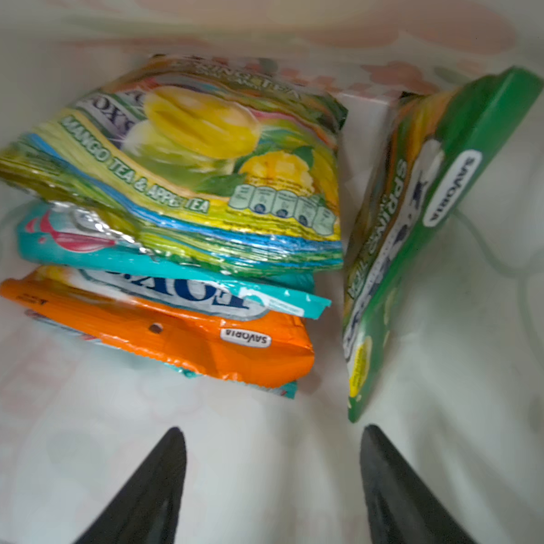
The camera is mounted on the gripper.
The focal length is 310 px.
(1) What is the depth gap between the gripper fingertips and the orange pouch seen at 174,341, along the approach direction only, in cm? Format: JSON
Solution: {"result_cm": 5}
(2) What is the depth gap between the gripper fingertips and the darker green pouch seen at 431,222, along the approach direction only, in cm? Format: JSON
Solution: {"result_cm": 4}
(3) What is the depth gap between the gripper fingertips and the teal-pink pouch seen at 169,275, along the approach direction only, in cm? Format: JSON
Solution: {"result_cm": 5}
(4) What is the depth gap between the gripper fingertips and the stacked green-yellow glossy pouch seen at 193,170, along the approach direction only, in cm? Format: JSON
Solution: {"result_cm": 8}
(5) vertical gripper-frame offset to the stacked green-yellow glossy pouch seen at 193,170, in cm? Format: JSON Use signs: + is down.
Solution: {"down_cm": -6}
